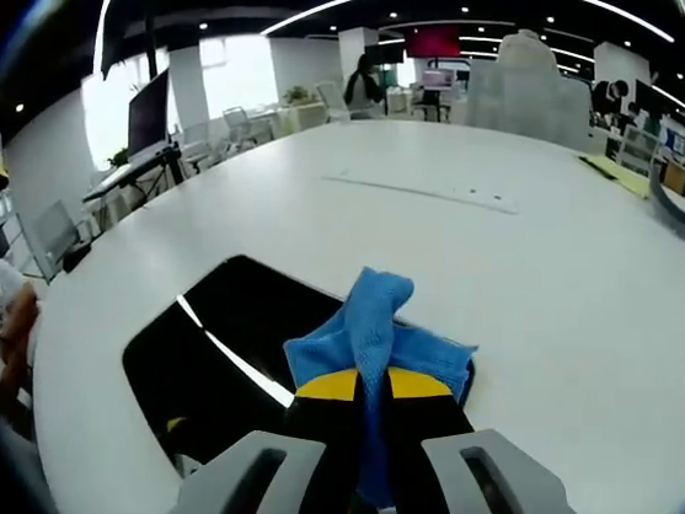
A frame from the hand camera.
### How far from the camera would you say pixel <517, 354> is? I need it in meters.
That's 0.122 meters.

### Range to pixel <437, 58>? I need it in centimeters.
Looks like 208.6 centimeters.

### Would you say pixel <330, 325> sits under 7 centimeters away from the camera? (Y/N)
N

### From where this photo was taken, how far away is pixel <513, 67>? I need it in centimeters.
That's 56.0 centimeters.

